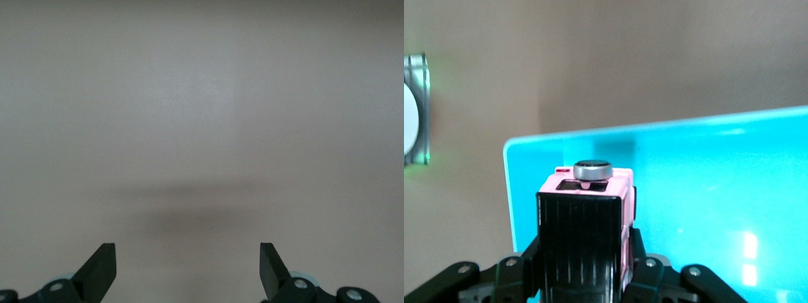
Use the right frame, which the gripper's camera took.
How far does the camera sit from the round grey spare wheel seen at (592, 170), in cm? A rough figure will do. Around 13 cm.
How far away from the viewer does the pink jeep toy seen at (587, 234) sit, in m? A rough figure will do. It's roughly 0.12 m from the lens.
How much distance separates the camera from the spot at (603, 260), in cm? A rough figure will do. Roughly 12 cm.
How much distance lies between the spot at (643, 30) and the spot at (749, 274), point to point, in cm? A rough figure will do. 31 cm or so.
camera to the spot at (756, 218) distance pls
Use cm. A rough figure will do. The spot at (756, 218) sits about 26 cm away.
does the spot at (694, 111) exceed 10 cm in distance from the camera Yes.
